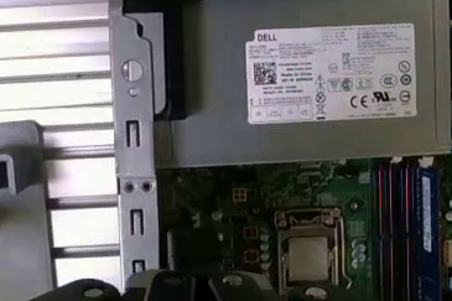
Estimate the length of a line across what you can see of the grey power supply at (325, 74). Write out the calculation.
Real size ~ 12.0 cm
Opposite edges: (185, 80), (447, 70)
Size in pixels = sqrt((447 - 185)**2 + (80 - 70)**2) = 262 px
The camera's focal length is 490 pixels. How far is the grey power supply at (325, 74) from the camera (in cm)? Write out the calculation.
Distance from the camera = focal length * real size / size in pixels = 490 * 12.0 / 262 = 22.4 cm
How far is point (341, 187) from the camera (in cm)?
37.0
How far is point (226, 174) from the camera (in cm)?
36.6
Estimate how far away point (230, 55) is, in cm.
22.1
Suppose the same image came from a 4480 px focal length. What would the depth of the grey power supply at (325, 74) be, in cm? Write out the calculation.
Distance from the camera = focal length * real size / size in pixels = 4480 * 12.0 / 262 = 205.2 cm
